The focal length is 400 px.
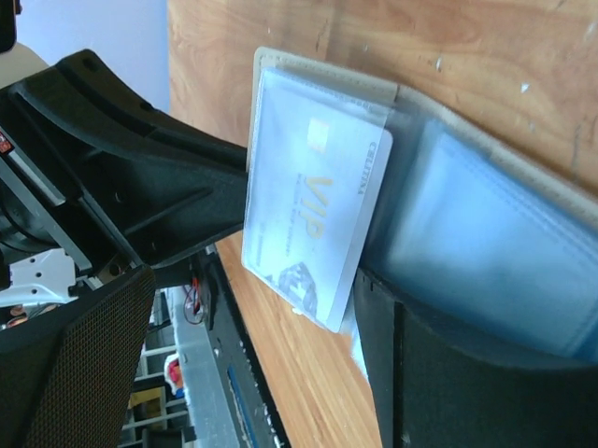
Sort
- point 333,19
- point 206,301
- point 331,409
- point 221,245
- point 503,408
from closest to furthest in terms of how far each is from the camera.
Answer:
point 503,408 < point 333,19 < point 331,409 < point 221,245 < point 206,301

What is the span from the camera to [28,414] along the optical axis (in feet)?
0.223

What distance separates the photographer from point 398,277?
126 mm

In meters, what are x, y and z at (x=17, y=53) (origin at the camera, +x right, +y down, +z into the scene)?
(-0.133, -0.081, 0.179)

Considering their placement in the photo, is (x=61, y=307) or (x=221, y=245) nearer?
(x=61, y=307)

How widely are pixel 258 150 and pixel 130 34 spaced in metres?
0.591

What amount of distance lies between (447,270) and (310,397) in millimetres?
154

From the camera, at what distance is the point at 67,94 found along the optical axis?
0.165 meters

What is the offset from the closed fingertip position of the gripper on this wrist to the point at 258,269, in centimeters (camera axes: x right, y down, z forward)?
(-0.2, 0.2, 3.1)

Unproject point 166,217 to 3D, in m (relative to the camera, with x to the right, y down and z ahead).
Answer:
(-0.064, -0.003, 0.190)

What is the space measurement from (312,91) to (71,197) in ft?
0.382

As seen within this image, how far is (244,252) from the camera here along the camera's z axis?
18.4 centimetres

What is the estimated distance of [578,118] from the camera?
8.5 cm

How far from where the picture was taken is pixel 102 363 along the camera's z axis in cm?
9.8

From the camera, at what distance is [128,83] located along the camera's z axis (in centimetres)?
65.3

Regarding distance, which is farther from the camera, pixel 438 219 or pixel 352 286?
pixel 352 286

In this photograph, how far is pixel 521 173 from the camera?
0.095m

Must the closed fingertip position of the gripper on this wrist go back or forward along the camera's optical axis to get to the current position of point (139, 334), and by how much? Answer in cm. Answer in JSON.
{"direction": "back", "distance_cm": 2.1}

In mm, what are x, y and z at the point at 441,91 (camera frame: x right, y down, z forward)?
(41, -38, 118)

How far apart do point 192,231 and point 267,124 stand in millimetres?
73

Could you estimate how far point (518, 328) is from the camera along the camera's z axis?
0.092 metres

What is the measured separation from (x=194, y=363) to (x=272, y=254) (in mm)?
591

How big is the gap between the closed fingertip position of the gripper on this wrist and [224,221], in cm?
4.7

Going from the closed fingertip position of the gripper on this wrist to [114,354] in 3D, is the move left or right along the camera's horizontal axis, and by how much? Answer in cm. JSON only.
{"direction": "left", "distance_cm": 3.4}

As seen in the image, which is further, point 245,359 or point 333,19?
point 245,359

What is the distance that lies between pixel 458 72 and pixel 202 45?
0.353m

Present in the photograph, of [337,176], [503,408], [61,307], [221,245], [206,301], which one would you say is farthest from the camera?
[206,301]
